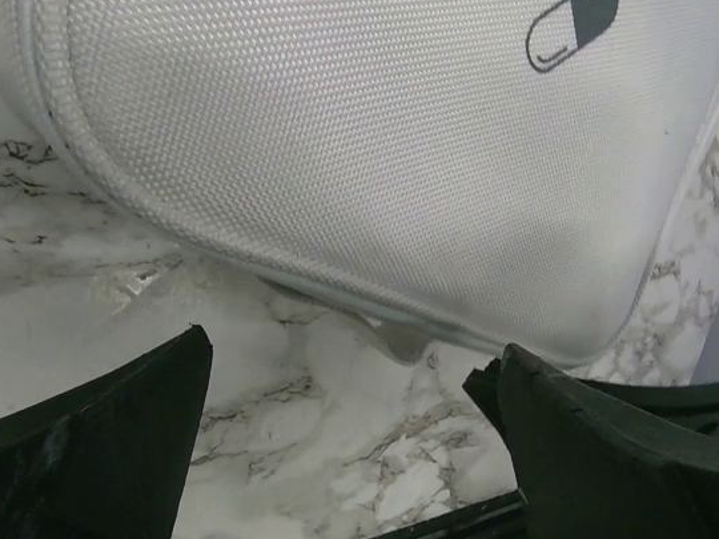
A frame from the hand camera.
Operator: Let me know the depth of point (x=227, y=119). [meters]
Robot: 0.113 meters.
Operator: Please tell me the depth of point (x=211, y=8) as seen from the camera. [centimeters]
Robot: 10.5 centimeters.
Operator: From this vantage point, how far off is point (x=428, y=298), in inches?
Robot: 6.3 inches.
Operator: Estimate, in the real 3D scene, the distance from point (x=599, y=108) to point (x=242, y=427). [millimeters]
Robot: 201 millimeters.
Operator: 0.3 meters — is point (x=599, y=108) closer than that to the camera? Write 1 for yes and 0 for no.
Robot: 1
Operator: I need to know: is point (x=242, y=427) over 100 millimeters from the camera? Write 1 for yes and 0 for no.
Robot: 1
